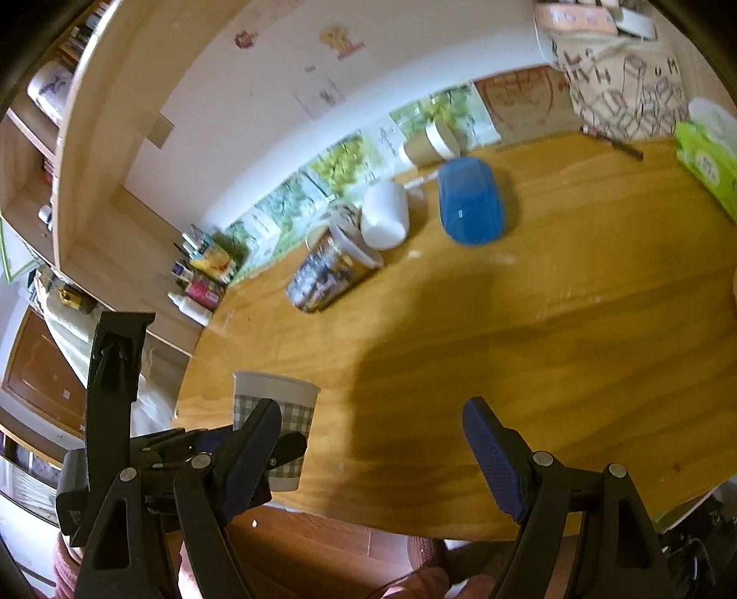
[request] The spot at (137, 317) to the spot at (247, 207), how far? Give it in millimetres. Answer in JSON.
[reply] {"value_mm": 585}
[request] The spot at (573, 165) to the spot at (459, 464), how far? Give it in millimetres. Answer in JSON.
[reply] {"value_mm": 367}
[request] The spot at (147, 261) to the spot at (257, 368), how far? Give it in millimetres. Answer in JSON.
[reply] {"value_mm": 481}
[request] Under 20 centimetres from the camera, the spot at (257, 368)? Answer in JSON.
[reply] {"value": false}
